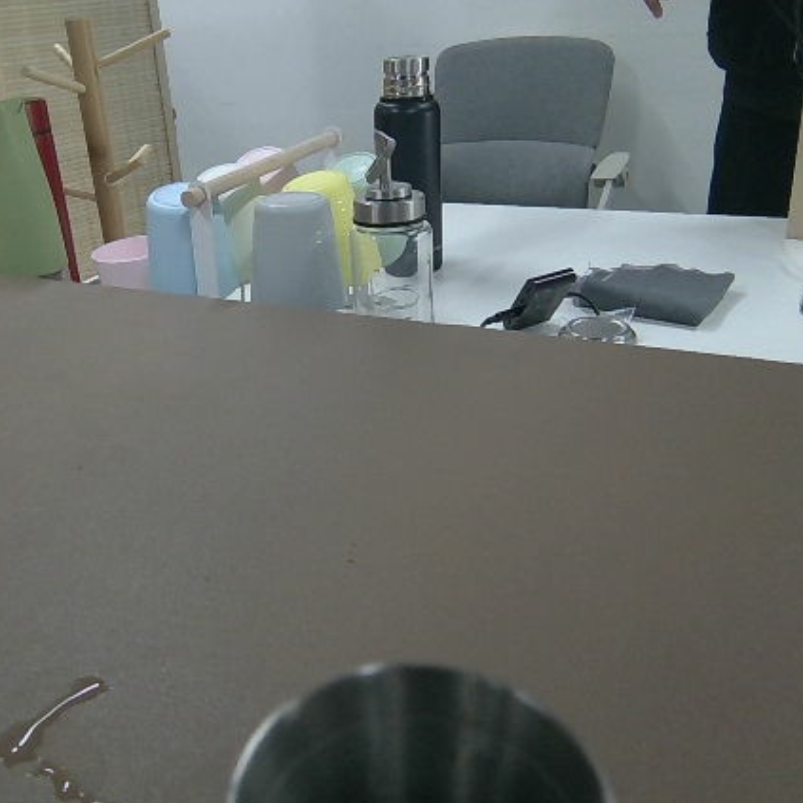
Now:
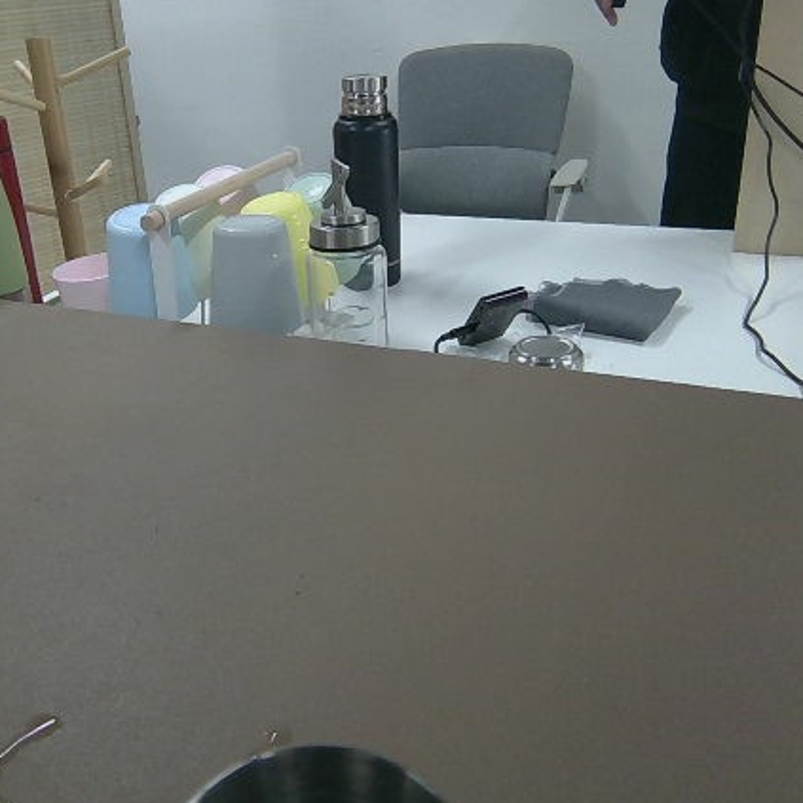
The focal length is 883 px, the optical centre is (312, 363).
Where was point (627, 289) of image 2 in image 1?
[677, 274]
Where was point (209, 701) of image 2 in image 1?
[260, 667]
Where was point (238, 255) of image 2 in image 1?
[280, 231]
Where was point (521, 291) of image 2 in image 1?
[569, 273]
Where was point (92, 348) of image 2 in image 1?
[132, 323]
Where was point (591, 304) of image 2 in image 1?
[641, 289]
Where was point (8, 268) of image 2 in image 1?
[48, 250]
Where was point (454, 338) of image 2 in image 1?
[500, 322]
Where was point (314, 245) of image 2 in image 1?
[358, 221]
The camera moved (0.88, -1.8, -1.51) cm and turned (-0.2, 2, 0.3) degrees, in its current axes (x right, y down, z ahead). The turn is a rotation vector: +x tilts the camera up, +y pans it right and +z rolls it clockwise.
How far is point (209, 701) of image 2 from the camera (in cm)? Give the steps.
Same point in image 1: (260, 667)
Lens distortion: small
Without the rotation = (260, 667) rotated by (0.2, -2, -0.3) degrees = (231, 665)
Parallax in y = 665 - 701 = -36 px
Pixels from centre = 665 - 363 = 302 px
Depth = (focal length · move down - pixels from centre · move ahead) / parallax = (883 · (-1.8) - 302 · (-1.51)) / (-36) = (-1589.4 - (-456.02)) / (-36) = -1133.38 / (-36) = 31.5 cm
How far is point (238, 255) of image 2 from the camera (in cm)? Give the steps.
Same point in image 1: (280, 231)
Lens distortion: small
Without the rotation = (280, 231) rotated by (0.2, -2, -0.3) degrees = (248, 228)
Parallax in y = 228 - 255 = -27 px
Pixels from centre = 228 - 363 = -135 px
Depth = (focal length · move down - pixels from centre · move ahead) / parallax = (883 · (-1.8) - (-135) · (-1.51)) / (-27) = (-1589.4 - 203.85) / (-27) = -1793.25 / (-27) = 66.4 cm
